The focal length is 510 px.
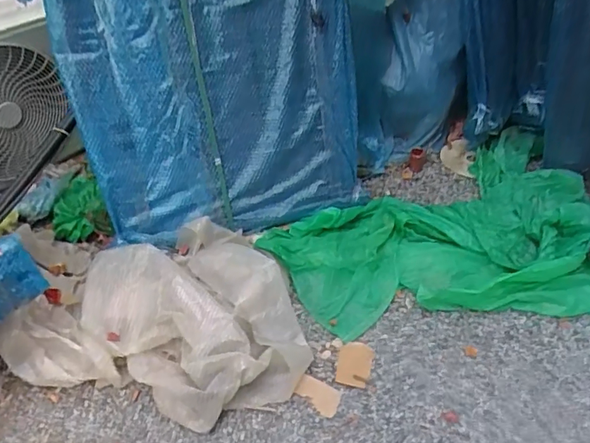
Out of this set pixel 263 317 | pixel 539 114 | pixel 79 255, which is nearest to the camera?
pixel 263 317

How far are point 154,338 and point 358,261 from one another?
653 mm

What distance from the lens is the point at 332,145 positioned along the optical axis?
164.7cm

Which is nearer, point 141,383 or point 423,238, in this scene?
point 141,383

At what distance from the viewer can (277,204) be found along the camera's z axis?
1630mm

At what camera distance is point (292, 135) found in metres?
1.577

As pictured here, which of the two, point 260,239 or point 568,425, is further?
point 260,239

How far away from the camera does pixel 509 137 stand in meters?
2.293

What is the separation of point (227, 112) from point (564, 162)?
1579 millimetres

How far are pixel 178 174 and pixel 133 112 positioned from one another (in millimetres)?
215

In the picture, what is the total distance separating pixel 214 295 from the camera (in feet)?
4.501

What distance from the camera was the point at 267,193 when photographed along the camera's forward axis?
1.608 metres

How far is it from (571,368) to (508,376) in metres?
0.189

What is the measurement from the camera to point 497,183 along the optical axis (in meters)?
1.889

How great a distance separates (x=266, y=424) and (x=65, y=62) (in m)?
1.027

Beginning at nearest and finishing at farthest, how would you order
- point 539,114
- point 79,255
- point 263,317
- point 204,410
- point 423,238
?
point 204,410
point 263,317
point 79,255
point 423,238
point 539,114

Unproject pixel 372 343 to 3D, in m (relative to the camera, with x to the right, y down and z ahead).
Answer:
(0.216, 0.340, 1.403)

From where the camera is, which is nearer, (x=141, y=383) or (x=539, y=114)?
(x=141, y=383)

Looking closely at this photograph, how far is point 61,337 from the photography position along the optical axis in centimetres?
125.9

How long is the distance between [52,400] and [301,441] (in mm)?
616

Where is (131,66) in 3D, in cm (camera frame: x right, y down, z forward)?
(-42.2, -40.0, 130.9)

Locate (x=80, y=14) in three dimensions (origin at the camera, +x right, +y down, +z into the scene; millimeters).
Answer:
(-522, -504, 1233)

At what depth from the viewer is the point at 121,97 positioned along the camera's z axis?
53.01 inches
